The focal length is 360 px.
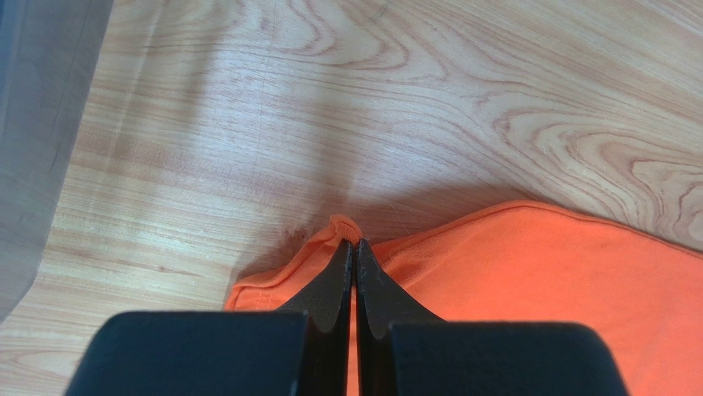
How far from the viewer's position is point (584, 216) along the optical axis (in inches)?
7.25

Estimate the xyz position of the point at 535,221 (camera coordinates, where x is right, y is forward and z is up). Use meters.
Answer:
(0.092, 0.182, -0.010)

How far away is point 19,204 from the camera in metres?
0.158

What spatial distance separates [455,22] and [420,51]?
0.017 metres

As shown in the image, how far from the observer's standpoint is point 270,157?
0.158 metres

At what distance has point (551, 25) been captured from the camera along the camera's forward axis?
5.57 inches

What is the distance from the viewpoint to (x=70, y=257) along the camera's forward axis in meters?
0.174

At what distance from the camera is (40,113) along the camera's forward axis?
0.142m

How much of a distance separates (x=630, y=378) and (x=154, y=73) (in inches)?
13.54

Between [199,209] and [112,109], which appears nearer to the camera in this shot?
[112,109]

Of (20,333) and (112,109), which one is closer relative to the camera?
(112,109)

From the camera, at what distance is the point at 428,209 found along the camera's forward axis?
0.177m

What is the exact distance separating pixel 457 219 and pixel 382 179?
0.045 m

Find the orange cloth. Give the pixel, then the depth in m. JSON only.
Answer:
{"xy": [528, 272], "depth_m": 0.198}

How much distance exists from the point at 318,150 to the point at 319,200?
0.025m

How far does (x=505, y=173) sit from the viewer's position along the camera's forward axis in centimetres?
17.1

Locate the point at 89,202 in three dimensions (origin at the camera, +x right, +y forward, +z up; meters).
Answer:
(-0.122, 0.161, -0.001)

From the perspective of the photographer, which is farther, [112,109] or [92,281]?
[92,281]
